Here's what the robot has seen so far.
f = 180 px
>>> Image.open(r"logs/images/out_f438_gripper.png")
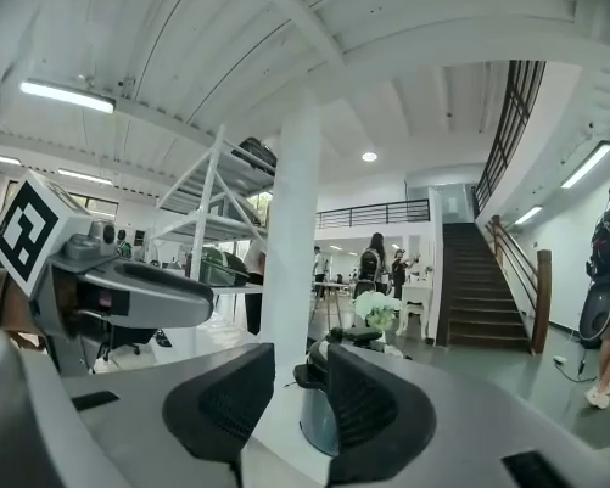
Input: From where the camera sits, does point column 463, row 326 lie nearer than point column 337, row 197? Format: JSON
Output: {"value": true}
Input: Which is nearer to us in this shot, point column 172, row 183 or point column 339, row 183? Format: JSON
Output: {"value": "point column 172, row 183"}
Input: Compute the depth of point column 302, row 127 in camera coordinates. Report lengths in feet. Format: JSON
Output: {"value_ft": 4.2}
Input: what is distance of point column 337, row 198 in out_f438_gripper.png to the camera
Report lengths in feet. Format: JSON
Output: {"value_ft": 25.6}
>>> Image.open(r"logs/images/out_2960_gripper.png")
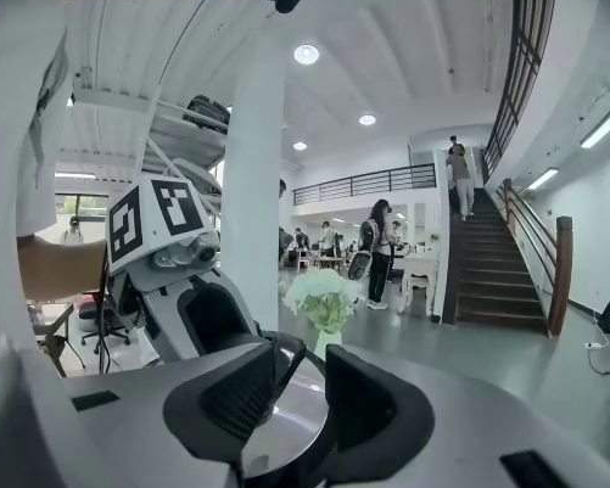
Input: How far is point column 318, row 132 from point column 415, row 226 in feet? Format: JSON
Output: {"value_ft": 17.1}
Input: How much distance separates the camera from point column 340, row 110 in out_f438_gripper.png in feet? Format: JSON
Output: {"value_ft": 16.9}
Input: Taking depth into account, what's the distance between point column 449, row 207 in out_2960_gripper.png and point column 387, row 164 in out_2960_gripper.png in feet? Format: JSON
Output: {"value_ft": 16.9}
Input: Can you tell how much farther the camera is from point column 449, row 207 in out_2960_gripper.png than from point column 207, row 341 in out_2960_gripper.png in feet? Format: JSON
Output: {"value_ft": 5.7}
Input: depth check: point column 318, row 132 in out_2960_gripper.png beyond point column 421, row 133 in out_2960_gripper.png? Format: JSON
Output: {"value": true}
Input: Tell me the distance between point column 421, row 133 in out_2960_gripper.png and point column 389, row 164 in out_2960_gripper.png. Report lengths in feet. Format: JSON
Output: {"value_ft": 5.8}
